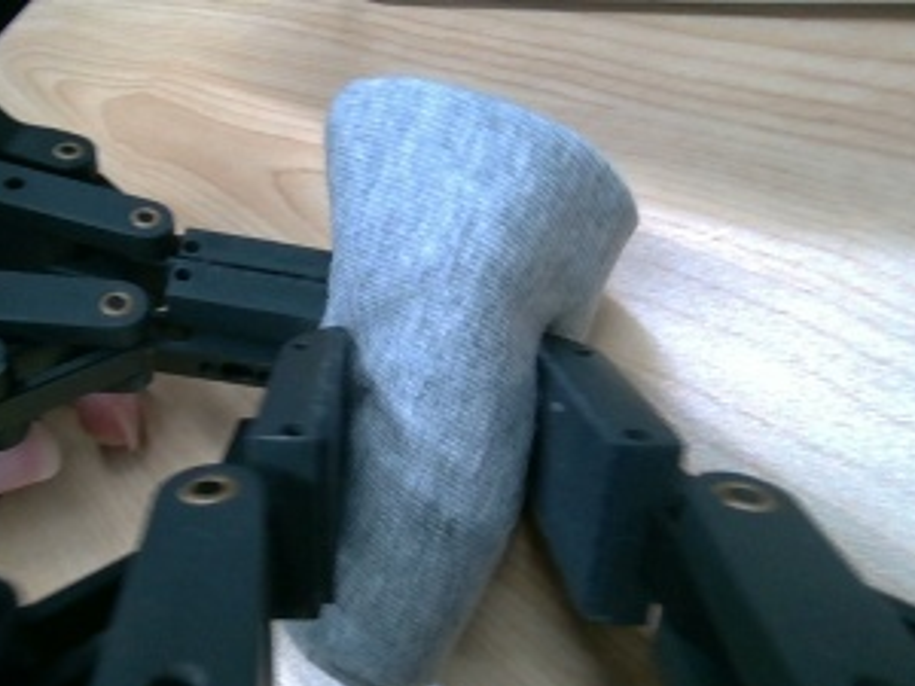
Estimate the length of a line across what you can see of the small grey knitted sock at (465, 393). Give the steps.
Real size ≈ 7.0 cm
Endpoints: (446, 650), (487, 99)
Size in the image = √((487 − 446)² + (650 − 99)²) = 553 px
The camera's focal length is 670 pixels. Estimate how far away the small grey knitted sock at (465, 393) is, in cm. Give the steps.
Distance = focal length × real size ÷ size in the image = 670 × 7.0 ÷ 553 = 8.5 cm
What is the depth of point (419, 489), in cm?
8.0
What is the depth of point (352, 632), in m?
0.08
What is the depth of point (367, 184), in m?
0.09
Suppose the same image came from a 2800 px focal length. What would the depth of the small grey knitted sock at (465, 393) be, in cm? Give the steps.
Distance = focal length × real size ÷ size in the image = 2800 × 7.0 ÷ 553 = 35.4 cm
